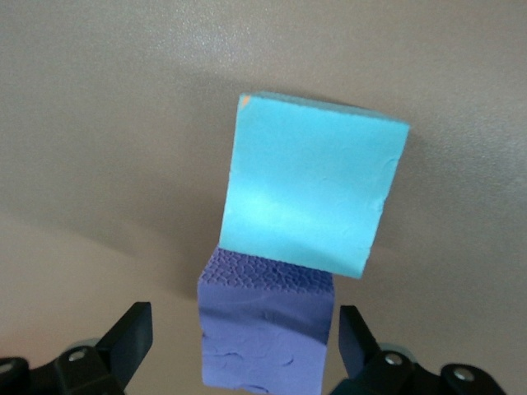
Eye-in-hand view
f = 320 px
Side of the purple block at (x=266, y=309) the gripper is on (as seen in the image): left
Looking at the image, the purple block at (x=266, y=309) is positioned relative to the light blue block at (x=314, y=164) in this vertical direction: down.
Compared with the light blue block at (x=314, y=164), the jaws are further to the left in the image.
